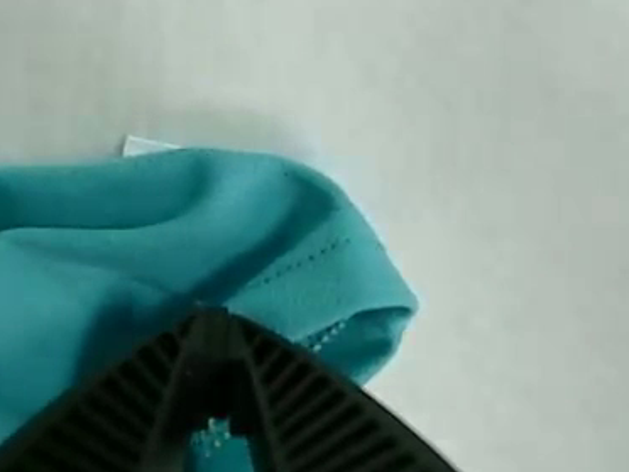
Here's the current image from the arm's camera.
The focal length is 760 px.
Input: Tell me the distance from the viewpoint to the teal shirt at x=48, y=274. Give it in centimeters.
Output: 13.3cm
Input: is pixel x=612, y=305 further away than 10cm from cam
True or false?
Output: true
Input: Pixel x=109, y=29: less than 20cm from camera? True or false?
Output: true
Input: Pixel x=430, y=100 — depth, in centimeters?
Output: 15.0cm
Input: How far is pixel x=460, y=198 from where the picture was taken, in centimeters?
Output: 15.5cm
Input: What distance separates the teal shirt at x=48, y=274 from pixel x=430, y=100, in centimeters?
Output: 7.9cm
